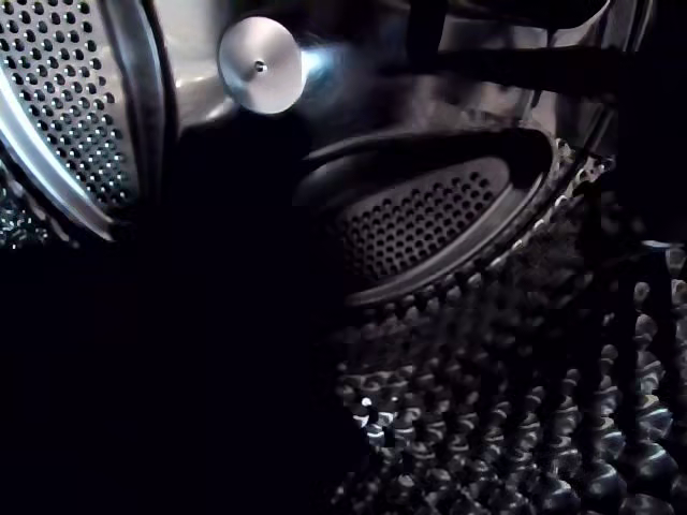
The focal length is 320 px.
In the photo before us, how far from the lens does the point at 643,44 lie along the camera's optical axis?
4.14 inches

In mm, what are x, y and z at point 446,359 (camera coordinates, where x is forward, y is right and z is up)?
(348, 101, -99)

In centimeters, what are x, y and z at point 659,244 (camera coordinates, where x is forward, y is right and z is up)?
(11.5, 10.9, 0.8)

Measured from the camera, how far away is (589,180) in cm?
13.9

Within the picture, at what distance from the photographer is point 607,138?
0.124 meters

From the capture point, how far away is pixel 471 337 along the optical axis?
0.346 meters

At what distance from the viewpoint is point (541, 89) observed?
0.125m

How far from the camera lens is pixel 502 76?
0.447ft

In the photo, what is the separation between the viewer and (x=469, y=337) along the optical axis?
34.9cm

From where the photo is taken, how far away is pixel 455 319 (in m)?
0.365

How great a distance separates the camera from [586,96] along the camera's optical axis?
0.112 m
